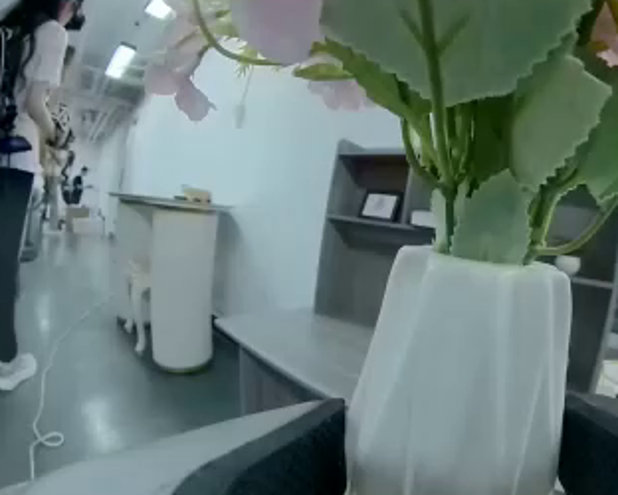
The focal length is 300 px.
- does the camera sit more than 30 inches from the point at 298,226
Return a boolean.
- true
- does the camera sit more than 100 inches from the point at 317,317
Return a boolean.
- false
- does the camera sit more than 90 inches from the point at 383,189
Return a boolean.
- false
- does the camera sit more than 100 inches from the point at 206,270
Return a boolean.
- false
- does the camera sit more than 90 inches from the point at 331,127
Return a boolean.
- false
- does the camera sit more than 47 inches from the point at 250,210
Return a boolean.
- true
